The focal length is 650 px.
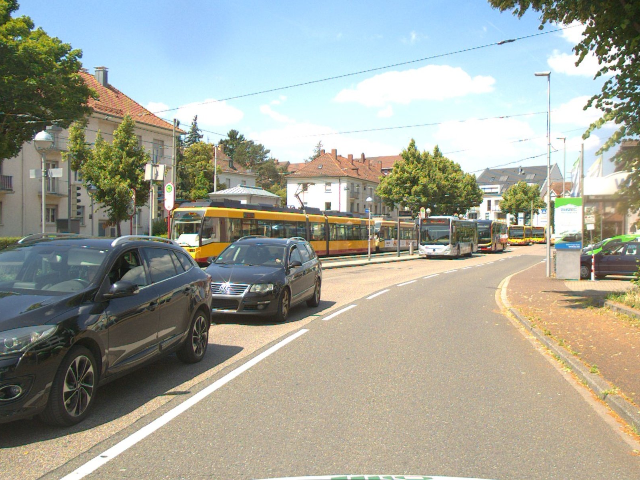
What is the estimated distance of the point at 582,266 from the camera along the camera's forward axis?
83.1ft

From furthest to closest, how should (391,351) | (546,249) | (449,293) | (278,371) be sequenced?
(546,249), (449,293), (391,351), (278,371)

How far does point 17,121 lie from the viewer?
88.8 ft

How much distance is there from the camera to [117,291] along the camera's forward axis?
5962 mm

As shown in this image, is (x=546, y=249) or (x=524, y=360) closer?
(x=524, y=360)

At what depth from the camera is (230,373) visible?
7.26 m

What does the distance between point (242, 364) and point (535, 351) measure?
4.13 m

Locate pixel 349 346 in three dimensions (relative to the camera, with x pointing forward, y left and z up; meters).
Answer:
(9.24, -0.42, -1.45)

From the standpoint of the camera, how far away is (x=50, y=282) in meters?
7.20

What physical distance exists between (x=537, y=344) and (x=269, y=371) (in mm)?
4413

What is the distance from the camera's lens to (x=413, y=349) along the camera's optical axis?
29.8ft

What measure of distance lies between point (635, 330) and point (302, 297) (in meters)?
6.19

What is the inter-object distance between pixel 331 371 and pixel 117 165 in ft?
96.9

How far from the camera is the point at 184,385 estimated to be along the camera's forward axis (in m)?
6.80

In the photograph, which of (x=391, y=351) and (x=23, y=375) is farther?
(x=391, y=351)

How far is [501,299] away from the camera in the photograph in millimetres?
17246

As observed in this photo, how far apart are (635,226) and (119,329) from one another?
438 inches

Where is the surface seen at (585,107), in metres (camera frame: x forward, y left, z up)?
(13.81, -5.76, 2.76)

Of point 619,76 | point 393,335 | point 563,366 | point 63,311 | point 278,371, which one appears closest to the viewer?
point 63,311

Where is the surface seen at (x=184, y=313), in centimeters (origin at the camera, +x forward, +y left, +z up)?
(745, 154, -79)

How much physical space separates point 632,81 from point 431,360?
8.19m

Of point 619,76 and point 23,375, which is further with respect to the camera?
point 619,76

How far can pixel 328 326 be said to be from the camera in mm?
11238
